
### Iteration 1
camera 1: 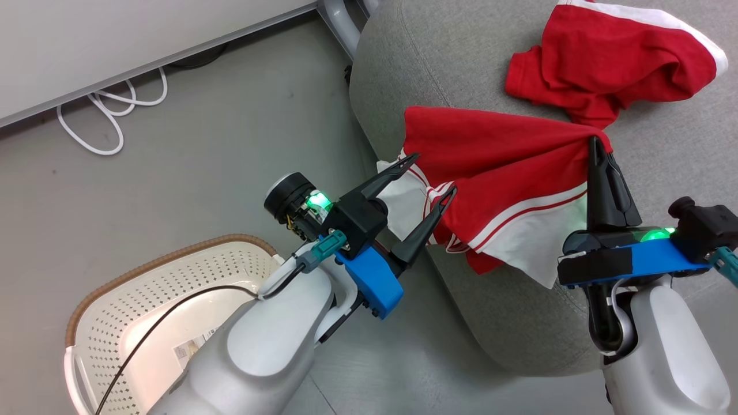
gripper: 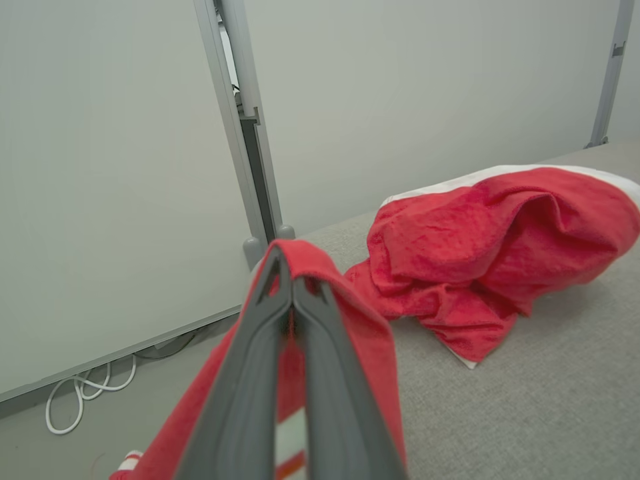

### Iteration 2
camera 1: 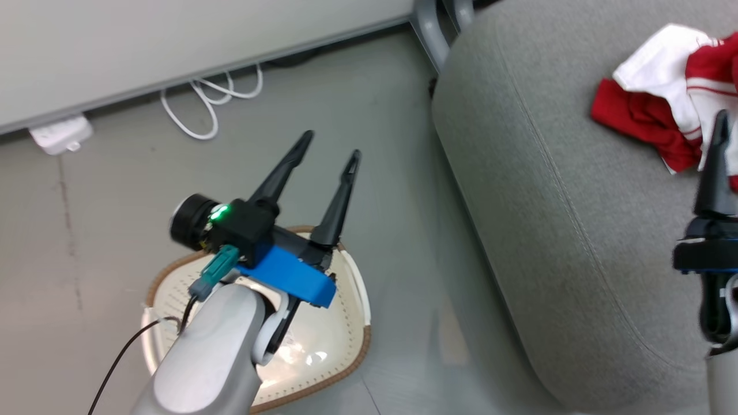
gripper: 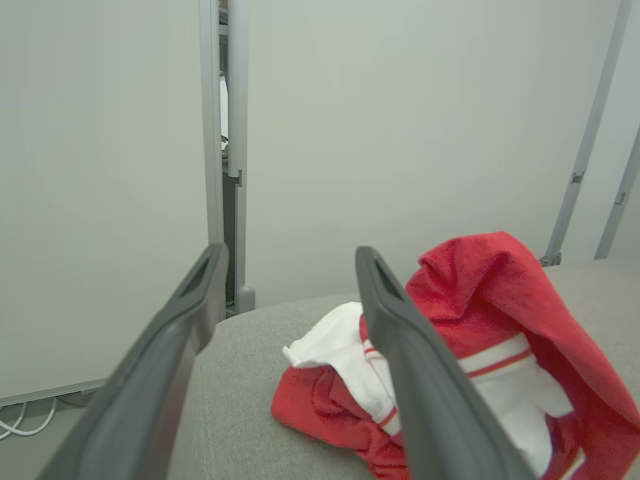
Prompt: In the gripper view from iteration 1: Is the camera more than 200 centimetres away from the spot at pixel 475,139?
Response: Nope.

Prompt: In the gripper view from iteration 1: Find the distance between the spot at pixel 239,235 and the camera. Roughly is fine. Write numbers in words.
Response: Sixty-nine centimetres.

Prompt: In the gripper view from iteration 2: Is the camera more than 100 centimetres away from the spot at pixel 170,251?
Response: Nope.

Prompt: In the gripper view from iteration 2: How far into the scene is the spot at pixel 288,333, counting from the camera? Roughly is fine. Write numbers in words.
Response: Thirty-nine centimetres.

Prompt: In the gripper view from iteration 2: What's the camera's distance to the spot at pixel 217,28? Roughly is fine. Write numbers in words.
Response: Fifty-two centimetres.

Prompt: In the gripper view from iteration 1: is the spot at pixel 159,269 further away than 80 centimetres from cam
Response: Nope.

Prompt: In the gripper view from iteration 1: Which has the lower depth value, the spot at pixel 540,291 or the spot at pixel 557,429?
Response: The spot at pixel 557,429.

